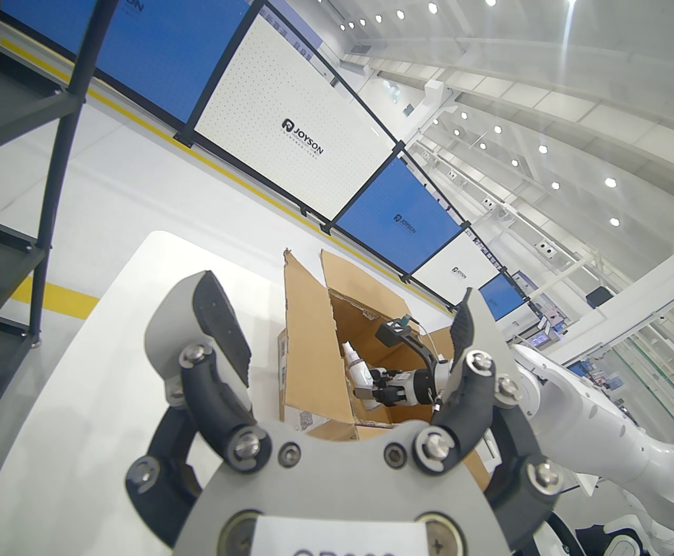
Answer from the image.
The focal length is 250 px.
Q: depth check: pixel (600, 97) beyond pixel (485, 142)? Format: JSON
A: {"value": false}
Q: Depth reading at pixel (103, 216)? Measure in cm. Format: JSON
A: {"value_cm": 107}
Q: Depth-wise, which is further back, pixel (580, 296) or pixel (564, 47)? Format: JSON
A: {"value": "pixel (580, 296)"}
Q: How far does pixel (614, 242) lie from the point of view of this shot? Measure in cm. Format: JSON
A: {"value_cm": 544}
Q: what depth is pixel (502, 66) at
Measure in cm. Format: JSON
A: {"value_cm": 533}
